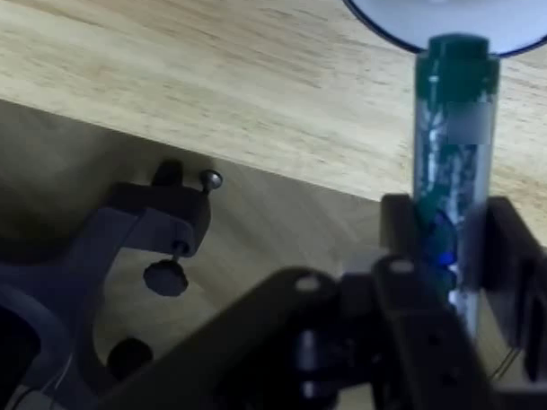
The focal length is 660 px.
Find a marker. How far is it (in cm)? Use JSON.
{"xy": [451, 163], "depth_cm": 15.2}
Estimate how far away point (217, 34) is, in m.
0.34
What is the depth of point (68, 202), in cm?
149.0
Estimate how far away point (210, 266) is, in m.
1.58
